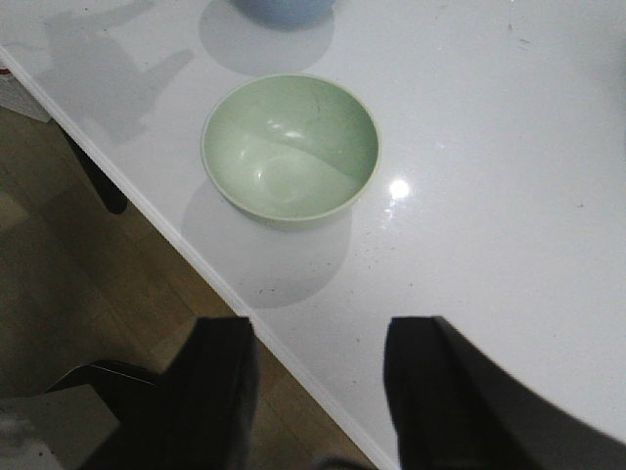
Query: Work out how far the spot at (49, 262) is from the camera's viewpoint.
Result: 46.5in or so.
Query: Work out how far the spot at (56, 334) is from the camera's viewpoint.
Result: 43.6in or so.
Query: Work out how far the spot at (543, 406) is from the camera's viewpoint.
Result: 3.0in or so.
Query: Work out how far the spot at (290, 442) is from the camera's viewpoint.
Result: 40.6in or so.
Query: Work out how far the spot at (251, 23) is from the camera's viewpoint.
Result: 19.3in or so.
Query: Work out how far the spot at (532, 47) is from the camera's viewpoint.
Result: 19.4in or so.
